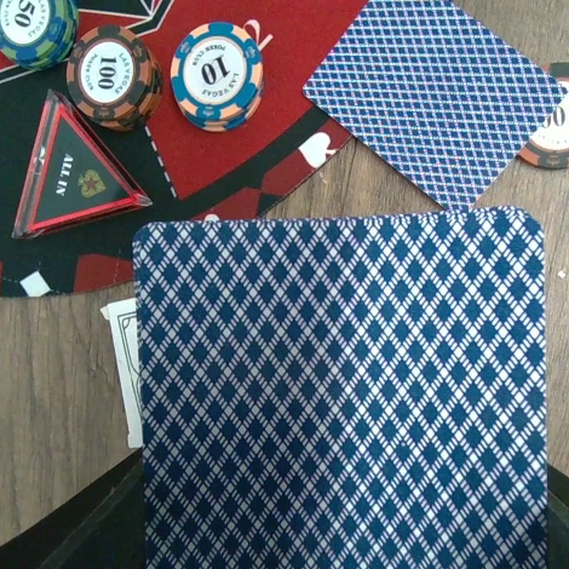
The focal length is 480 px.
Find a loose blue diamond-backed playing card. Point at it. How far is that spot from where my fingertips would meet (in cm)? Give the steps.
Where the fingertips would meet: at (333, 467), depth ≈ 9.5 cm
Loose blue diamond-backed playing card: at (435, 97), depth ≈ 18.7 cm
Ahead = object depth - fingertip depth = 18.7 - 9.5 = 9.2 cm
Right of the fingertips ≈ 4.1 cm
Down from the fingertips ≈ -11.3 cm
Distance = √(ahead² + right² + down²) = √(9.2² + 4.1² + (-11.3)²) = 15.1 cm
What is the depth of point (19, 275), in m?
0.231
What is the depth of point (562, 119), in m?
0.179
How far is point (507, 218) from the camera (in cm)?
6.9
